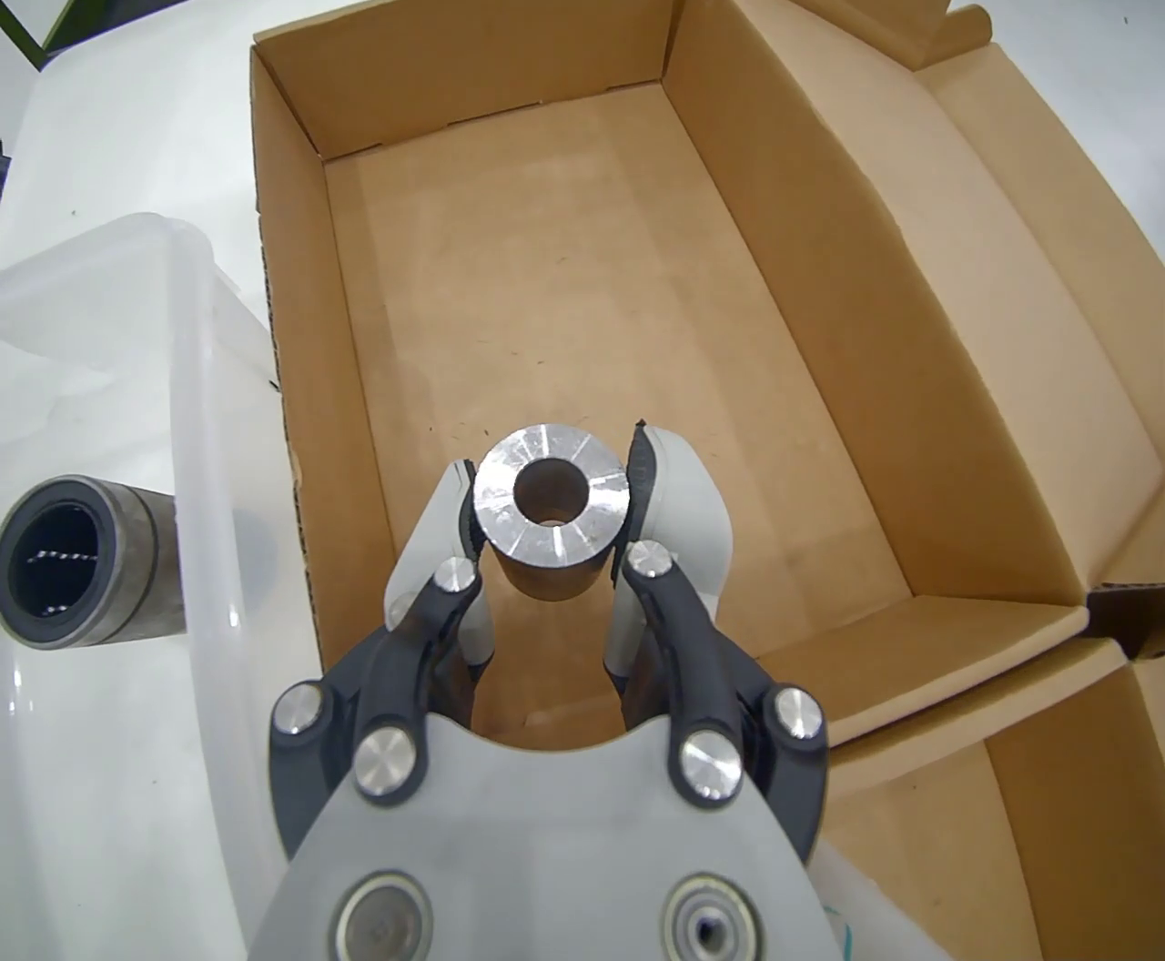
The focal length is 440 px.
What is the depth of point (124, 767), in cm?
16.2
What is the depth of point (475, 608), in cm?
8.7
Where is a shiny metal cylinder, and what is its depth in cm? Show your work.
Position in the image: (560, 549)
Edges: (490, 542), (625, 471)
Size in the image = √((625 - 490)² + (542 - 471)²) = 153 px
Physical size ≈ 3.7 cm
Depth = focal length × physical size / size in the image = 440 × 3.7 / 153 = 10.6 cm
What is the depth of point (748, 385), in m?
0.195
